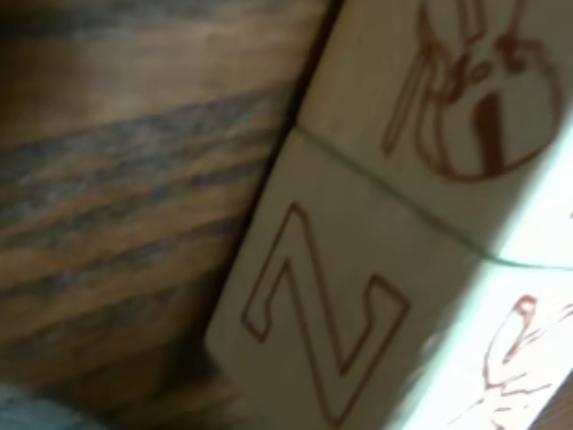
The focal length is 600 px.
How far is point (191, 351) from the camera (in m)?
0.079
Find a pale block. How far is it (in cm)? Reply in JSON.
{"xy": [395, 343], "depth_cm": 5.5}
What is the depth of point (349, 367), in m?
0.059
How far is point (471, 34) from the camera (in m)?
0.049
